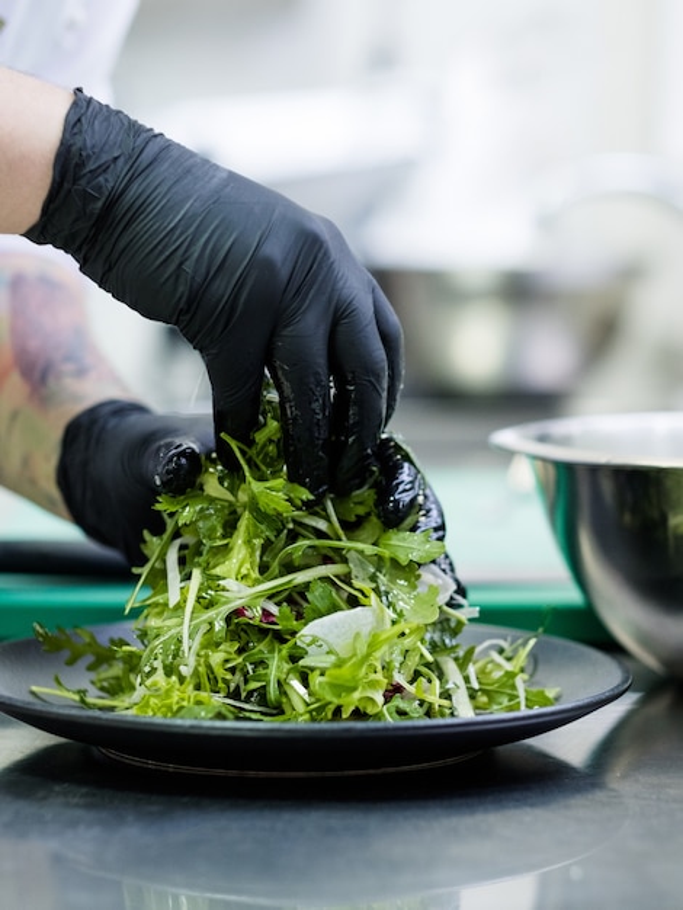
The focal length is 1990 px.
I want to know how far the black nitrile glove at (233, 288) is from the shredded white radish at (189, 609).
13.3 cm
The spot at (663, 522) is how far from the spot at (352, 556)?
16.2 cm
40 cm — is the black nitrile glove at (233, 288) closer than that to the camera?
No
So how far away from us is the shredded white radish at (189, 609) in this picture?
81.1 cm
